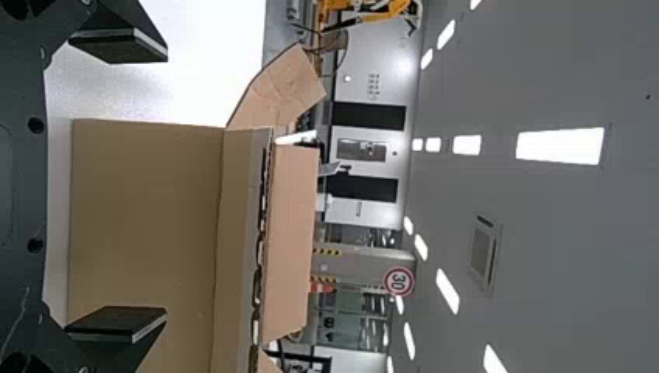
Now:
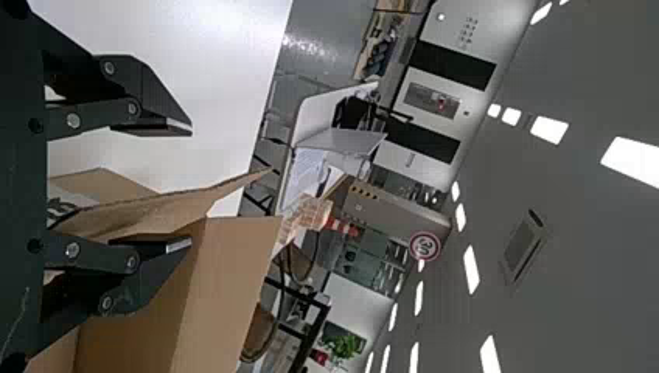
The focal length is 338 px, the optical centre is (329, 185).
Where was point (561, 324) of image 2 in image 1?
[542, 305]
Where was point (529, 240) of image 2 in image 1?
[487, 242]
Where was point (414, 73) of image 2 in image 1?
[338, 130]
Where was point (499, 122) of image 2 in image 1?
[425, 152]
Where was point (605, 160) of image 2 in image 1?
[519, 155]
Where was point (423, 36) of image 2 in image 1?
[337, 97]
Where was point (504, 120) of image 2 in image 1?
[428, 150]
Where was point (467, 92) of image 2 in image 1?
[389, 135]
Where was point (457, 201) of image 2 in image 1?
[413, 233]
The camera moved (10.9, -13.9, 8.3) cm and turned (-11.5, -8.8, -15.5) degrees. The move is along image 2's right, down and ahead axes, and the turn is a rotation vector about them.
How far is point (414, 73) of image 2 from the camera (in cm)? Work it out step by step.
In image 1: (338, 130)
Lens distortion: small
Without the rotation = (338, 130) rotated by (11.5, 8.8, 15.5) degrees = (417, 68)
Parallax in y = 68 − 73 = -5 px, too small to triangulate
Depth by eye ≈ 1017.6 cm
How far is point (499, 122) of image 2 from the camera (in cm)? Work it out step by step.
In image 1: (425, 152)
Lens distortion: small
Without the rotation = (425, 152) rotated by (11.5, 8.8, 15.5) degrees = (504, 115)
Parallax in y = 115 − 122 = -7 px, too small to triangulate
Depth by eye ≈ 792.4 cm
